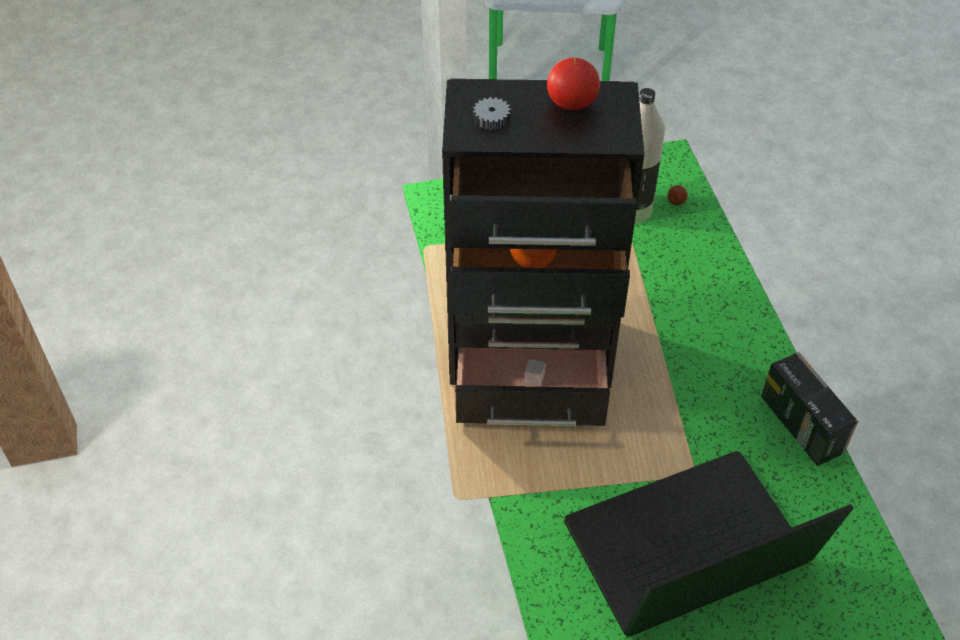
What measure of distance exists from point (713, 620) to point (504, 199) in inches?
30.13

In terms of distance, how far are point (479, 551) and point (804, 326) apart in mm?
1216

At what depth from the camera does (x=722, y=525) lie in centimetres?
200.8

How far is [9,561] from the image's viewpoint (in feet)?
9.89

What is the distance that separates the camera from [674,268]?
240.2 cm

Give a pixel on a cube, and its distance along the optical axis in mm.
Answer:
(534,372), 2175 mm

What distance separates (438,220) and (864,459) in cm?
146.2

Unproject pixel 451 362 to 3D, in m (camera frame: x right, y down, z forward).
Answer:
(-0.052, 0.077, 2.161)

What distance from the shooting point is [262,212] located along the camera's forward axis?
150.23 inches

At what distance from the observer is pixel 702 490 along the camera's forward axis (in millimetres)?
2053

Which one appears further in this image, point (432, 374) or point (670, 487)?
point (432, 374)

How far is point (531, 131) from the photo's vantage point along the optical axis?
5.892 ft

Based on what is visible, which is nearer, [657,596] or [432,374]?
[657,596]

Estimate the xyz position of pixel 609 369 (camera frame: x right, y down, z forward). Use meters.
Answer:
(0.236, 0.090, 2.165)

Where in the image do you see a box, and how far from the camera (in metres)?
[808,408], 2.056 metres

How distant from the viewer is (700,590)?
1827mm

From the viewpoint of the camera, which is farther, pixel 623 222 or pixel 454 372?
pixel 454 372

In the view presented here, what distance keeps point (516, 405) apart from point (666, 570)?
15.11 inches

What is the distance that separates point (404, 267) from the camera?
366.3 cm
